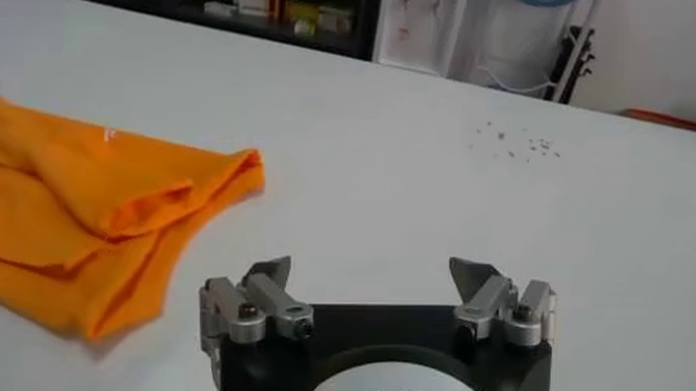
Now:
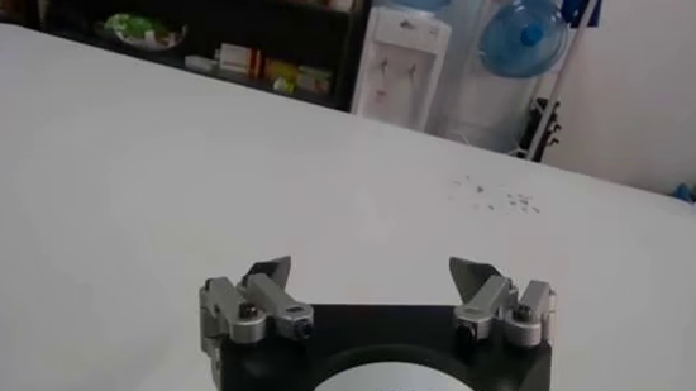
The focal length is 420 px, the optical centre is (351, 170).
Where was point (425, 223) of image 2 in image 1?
[446, 174]
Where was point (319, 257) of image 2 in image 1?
[346, 212]
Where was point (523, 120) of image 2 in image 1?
[554, 51]
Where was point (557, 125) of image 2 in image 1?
[590, 55]
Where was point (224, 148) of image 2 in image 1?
[252, 109]
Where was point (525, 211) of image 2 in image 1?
[547, 157]
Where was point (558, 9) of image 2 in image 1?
out of view
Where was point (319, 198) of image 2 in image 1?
[344, 154]
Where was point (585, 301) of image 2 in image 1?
[598, 245]
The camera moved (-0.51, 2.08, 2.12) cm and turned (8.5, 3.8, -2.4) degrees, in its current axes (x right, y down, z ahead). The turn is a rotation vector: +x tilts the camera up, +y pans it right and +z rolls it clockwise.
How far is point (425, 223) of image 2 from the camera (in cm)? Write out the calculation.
In image 1: (446, 174)
Lens distortion: small
With the camera's turn undone = (446, 174) rotated by (-8.5, -3.8, 2.4) degrees = (417, 240)
Disparity in y = 240 - 223 = 17 px
Pixels from centre = 240 - 170 = 70 px
Depth = (focal length * move down - pixels from centre * move ahead) / disparity = (420 * 2.08 - 70 * 2.12) / 17 = (873.6 - 148.4) / 17 = 725.2 / 17 = 42.7 cm
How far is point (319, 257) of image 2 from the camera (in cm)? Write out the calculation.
In image 1: (346, 212)
Lens distortion: small
With the camera's turn undone = (346, 212) rotated by (-8.5, -3.8, 2.4) degrees = (314, 276)
Disparity in y = 276 - 257 = 19 px
Pixels from centre = 276 - 170 = 106 px
Depth = (focal length * move down - pixels from centre * move ahead) / disparity = (420 * 2.08 - 106 * 2.12) / 19 = (873.6 - 224.72) / 19 = 648.88 / 19 = 34.2 cm
